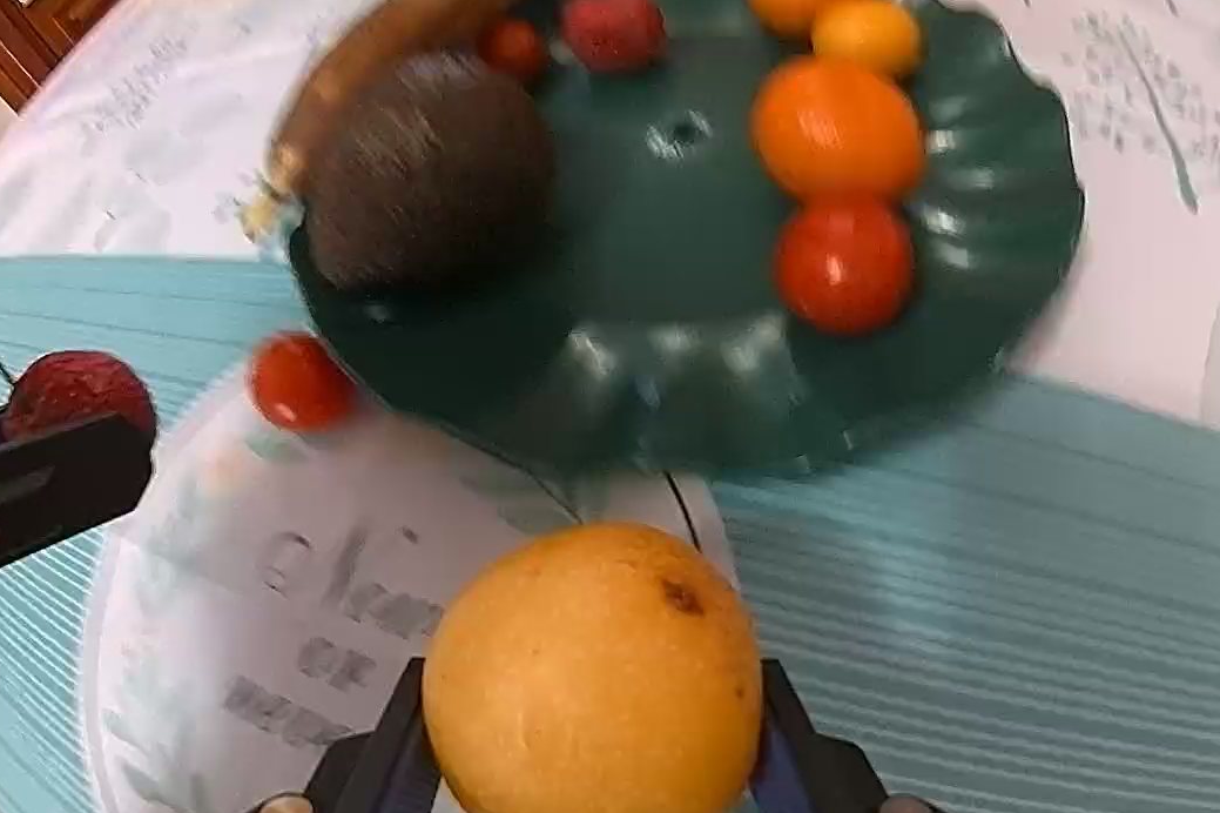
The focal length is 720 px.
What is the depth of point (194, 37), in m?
0.35
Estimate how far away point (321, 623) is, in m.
0.18
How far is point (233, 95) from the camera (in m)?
0.29
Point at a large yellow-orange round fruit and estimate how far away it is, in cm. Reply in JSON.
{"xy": [592, 697], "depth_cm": 8.9}
